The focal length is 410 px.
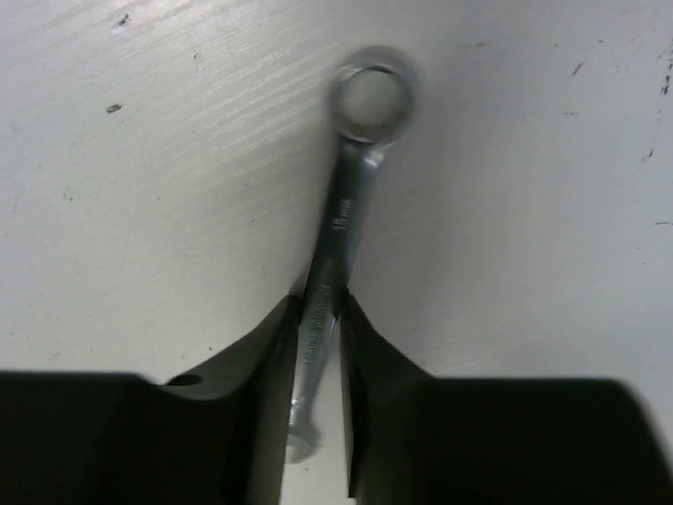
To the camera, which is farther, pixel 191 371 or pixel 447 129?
pixel 447 129

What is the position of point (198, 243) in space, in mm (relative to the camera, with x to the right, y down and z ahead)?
(-45, -5, 133)

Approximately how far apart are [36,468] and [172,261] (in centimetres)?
11.3

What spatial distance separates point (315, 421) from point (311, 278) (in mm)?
90

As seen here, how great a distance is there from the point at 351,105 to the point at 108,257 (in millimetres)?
93

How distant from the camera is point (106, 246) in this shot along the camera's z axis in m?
0.133

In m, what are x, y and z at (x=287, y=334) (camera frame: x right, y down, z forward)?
(-0.013, 0.021, 0.113)

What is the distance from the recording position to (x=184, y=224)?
5.06 inches

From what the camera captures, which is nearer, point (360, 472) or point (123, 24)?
point (360, 472)

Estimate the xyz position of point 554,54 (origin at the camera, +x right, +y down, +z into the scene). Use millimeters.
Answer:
(54, -51, 102)

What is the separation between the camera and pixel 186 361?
16.6 cm

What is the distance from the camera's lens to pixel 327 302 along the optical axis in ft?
0.470

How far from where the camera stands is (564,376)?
7.03 inches

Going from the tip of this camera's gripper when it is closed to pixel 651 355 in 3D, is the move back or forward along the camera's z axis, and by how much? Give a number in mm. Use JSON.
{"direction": "forward", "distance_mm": 23}

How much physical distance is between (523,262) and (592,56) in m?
0.065

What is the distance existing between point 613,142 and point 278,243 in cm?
10.3

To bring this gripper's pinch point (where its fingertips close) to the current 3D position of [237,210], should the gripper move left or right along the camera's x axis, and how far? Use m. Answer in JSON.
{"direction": "left", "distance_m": 0.024}

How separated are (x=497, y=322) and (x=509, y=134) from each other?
0.246ft

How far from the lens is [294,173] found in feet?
0.391

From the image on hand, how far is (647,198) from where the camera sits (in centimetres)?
12.7

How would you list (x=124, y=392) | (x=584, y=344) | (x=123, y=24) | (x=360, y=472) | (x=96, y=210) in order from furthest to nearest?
(x=584, y=344)
(x=96, y=210)
(x=123, y=24)
(x=360, y=472)
(x=124, y=392)

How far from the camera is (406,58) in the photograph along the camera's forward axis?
0.333ft

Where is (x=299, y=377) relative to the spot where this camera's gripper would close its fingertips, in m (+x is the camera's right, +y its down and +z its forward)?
(-0.009, 0.031, 0.018)

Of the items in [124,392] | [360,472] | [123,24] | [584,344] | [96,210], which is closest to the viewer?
[124,392]

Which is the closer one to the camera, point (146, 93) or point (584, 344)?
point (146, 93)

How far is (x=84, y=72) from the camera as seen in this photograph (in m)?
0.102

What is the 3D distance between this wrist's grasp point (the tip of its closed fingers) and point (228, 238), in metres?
0.041
